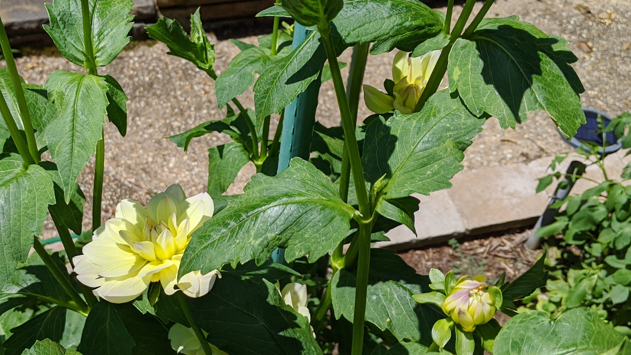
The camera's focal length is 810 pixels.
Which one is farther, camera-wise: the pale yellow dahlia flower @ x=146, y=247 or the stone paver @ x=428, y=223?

The stone paver is the more distant one.

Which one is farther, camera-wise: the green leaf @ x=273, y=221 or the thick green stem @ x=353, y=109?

The thick green stem is the more distant one.

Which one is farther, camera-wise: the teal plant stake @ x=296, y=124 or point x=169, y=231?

The teal plant stake @ x=296, y=124 is the more distant one.

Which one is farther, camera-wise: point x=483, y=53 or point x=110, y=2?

Point x=110, y=2 is the more distant one.

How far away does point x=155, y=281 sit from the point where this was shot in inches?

The depth is 26.4 in.

